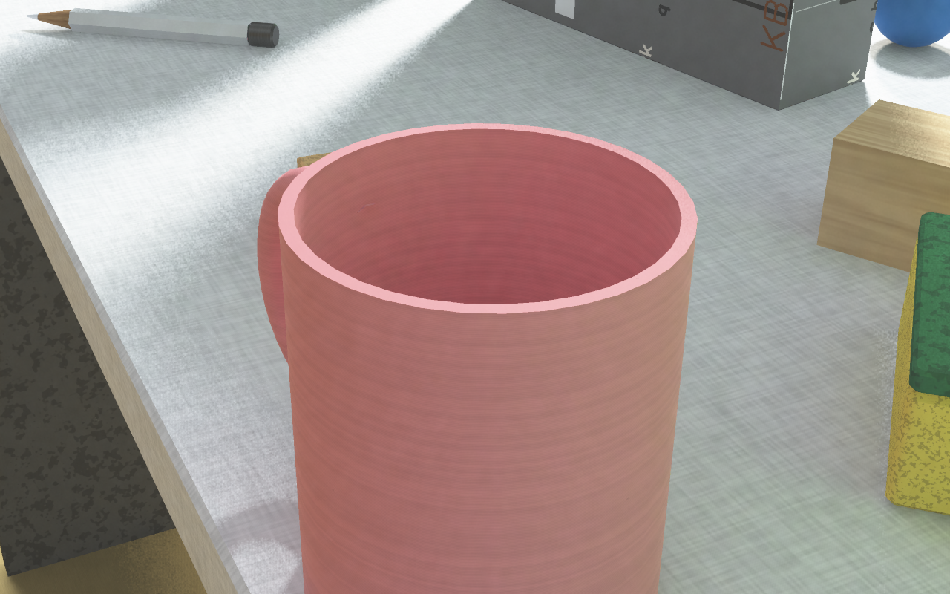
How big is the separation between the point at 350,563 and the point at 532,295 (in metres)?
0.079

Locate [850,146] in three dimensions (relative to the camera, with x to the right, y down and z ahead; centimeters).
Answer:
(11.7, -4.7, 42.1)

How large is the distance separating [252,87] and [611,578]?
342 millimetres

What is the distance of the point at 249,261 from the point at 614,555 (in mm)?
201

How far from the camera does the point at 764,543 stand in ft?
1.032

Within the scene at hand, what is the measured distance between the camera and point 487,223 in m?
0.304

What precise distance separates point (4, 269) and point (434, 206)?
89.0 centimetres

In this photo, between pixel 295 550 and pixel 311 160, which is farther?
pixel 311 160

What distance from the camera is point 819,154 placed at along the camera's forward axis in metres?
0.504

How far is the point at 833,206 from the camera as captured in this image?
43.3 cm

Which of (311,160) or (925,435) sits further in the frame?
(311,160)

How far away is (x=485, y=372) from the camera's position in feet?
0.761

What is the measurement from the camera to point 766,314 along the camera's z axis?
0.404 meters

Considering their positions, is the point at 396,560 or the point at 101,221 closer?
the point at 396,560

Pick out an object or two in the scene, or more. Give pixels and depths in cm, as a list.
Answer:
- mug (480, 392): 23.4 cm

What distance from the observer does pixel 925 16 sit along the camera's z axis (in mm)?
582

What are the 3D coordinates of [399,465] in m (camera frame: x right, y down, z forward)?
(-0.014, 0.031, 0.246)

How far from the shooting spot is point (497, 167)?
11.69 inches
